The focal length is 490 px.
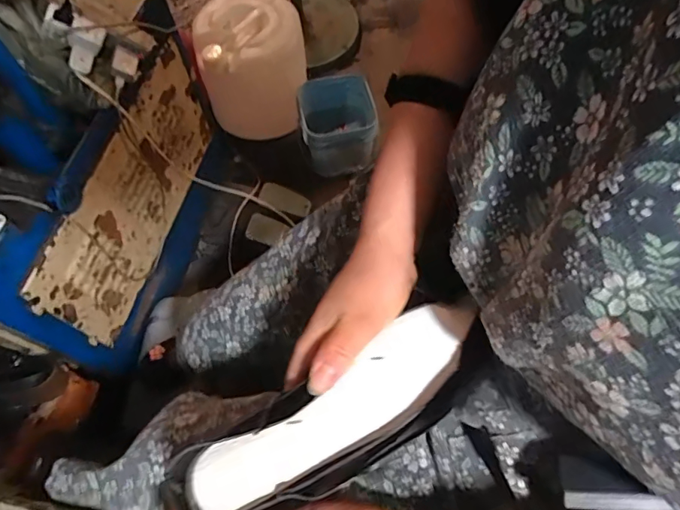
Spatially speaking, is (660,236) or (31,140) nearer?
(660,236)

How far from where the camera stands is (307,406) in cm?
33.7

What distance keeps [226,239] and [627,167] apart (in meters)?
1.271

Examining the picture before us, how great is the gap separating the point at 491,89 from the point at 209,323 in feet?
1.424

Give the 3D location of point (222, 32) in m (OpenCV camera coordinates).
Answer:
(-0.318, -0.600, 1.330)

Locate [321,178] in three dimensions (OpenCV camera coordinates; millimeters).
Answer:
(-56, -240, 1538)

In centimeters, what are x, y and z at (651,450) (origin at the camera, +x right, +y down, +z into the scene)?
(13.6, 8.5, 21.4)

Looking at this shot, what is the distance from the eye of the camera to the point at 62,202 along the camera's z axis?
0.741m

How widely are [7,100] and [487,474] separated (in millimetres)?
861

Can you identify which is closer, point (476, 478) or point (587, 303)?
point (587, 303)

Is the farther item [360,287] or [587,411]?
[360,287]

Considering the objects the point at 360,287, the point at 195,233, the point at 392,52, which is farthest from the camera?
the point at 392,52

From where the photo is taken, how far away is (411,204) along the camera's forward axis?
14.53 inches

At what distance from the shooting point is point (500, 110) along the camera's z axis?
257mm

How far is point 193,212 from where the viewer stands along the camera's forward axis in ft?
4.375

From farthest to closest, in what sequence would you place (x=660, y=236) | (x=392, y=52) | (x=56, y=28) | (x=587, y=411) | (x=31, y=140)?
(x=392, y=52) → (x=31, y=140) → (x=56, y=28) → (x=587, y=411) → (x=660, y=236)

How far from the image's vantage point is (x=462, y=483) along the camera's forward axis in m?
0.366

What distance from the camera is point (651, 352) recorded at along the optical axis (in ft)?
0.623

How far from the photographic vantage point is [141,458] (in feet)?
1.324

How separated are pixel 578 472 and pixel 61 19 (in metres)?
0.902

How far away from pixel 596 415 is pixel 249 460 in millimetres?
212

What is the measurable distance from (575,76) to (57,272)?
0.819 metres

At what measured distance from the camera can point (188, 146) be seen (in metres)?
1.144
